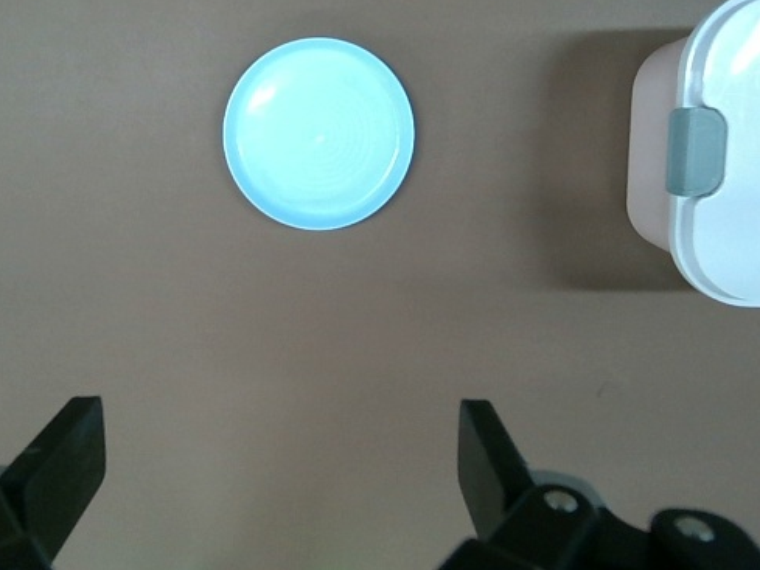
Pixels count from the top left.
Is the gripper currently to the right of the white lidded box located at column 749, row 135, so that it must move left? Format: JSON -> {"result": false}
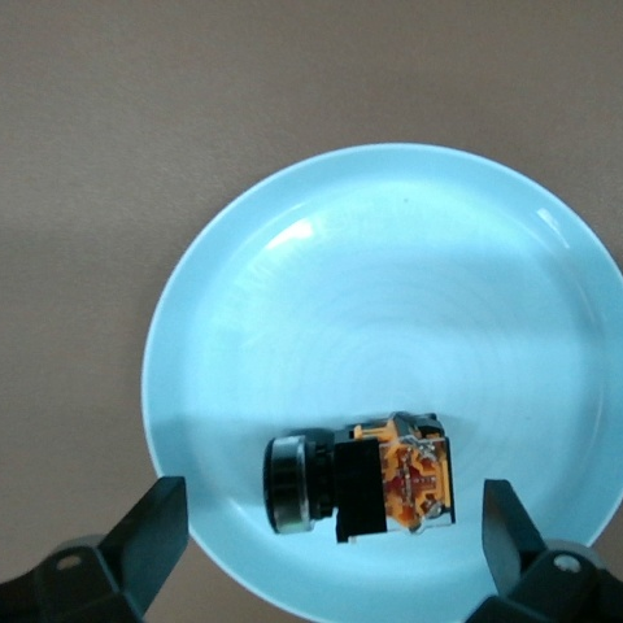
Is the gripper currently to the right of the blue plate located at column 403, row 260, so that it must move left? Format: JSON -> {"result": false}
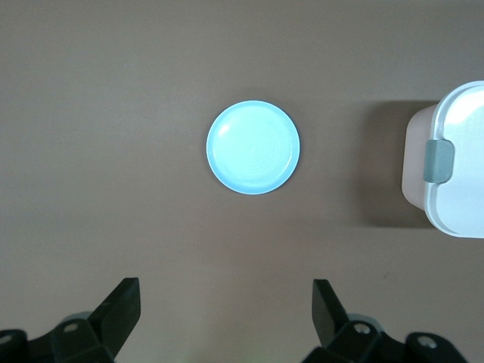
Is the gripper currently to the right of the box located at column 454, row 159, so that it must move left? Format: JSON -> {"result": false}
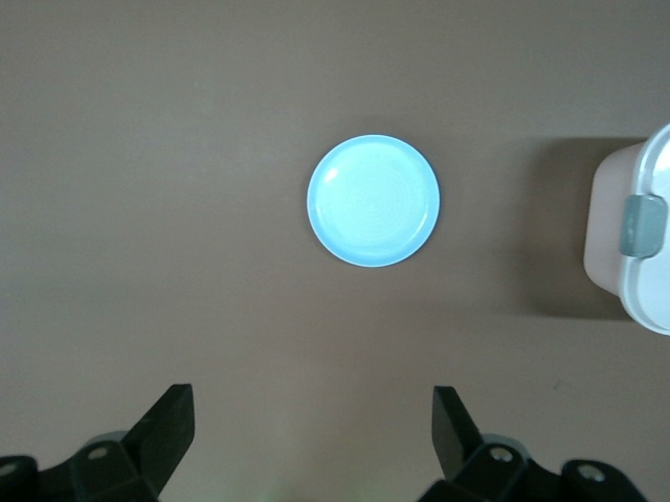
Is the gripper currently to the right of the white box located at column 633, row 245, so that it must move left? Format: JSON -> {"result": false}
